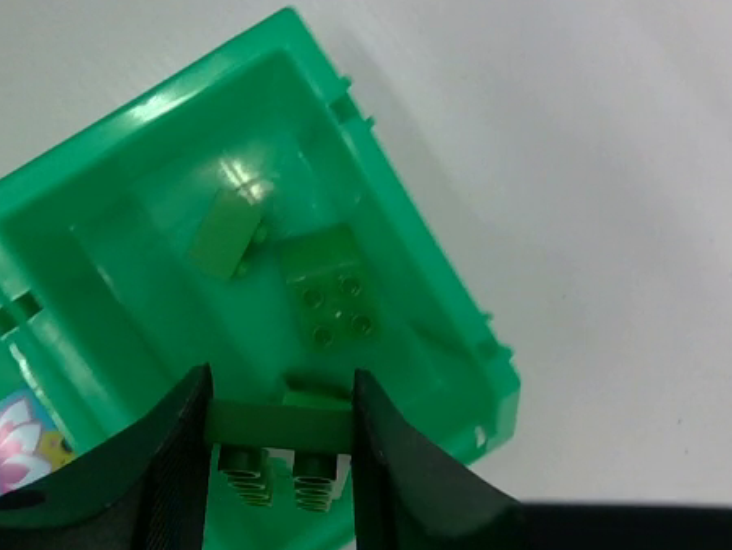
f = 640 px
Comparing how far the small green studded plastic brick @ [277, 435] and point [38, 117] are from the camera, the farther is point [38, 117].
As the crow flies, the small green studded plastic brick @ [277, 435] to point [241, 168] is 16.1 cm.
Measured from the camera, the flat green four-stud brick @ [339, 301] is 25.6 cm away.
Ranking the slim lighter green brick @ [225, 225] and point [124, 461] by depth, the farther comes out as the slim lighter green brick @ [225, 225].
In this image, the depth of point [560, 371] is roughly 30.0 cm.
